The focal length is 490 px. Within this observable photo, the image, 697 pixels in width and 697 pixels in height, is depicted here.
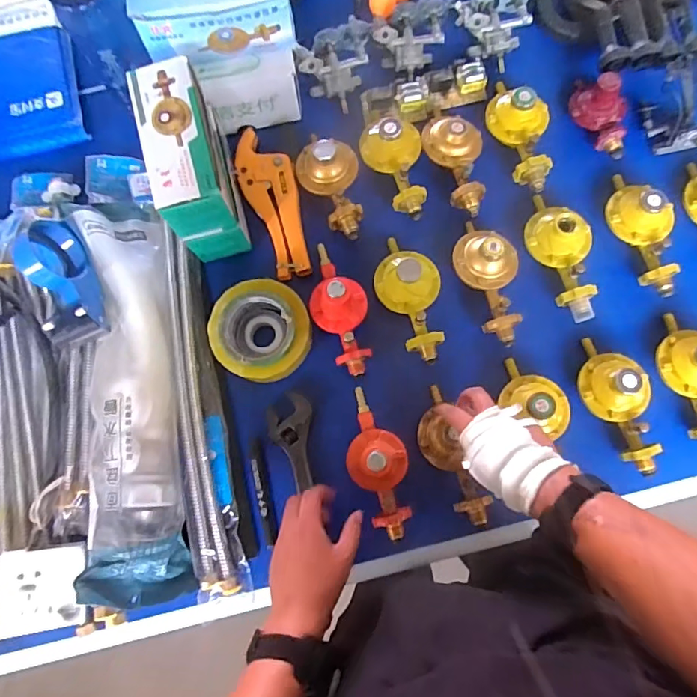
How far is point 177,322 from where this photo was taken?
651 mm

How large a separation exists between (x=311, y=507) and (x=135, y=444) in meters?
0.227

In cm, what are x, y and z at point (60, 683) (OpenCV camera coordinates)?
(-63.9, 74.4, 109.5)

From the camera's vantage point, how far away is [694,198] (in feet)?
2.137

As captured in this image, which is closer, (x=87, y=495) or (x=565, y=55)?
(x=87, y=495)

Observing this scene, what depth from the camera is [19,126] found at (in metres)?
0.717

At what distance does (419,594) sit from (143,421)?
365mm

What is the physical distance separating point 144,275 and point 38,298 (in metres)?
0.138

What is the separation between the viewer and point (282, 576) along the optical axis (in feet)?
1.568

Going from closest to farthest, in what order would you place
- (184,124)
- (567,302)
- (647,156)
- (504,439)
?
(504,439), (184,124), (567,302), (647,156)

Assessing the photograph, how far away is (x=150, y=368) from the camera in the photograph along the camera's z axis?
0.605 metres

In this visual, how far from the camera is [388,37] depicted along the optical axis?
70.0 cm

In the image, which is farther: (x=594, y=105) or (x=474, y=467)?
(x=594, y=105)

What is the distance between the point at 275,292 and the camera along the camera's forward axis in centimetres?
61.6

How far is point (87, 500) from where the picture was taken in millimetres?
576

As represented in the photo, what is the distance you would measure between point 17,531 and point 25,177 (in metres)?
0.481

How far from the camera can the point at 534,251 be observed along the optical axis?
0.638 meters

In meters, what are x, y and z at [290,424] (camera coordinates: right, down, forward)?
(-0.076, 0.098, 0.638)

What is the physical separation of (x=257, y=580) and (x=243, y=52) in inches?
26.08

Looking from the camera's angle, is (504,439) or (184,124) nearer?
(504,439)

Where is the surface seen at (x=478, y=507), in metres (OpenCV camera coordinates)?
(0.155, 0.190, 0.589)

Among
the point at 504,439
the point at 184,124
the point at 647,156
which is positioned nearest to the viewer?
the point at 504,439

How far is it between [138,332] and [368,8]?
59.2 cm
